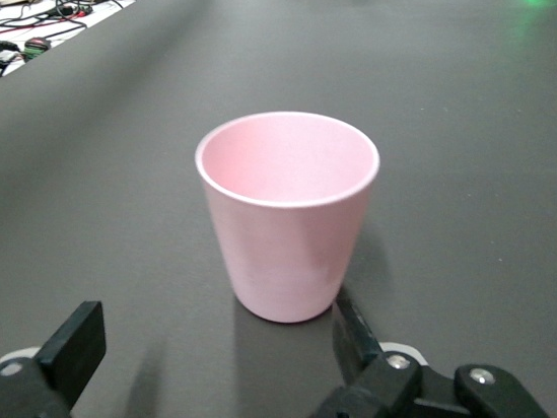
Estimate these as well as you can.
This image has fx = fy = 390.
**Question:** Width of the pink cup please. Report lengths in cm. Round it.
**Answer:** 7 cm

**Question:** Let me know the length of the pink cup. Report lengths in cm. Round it.
**Answer:** 10 cm

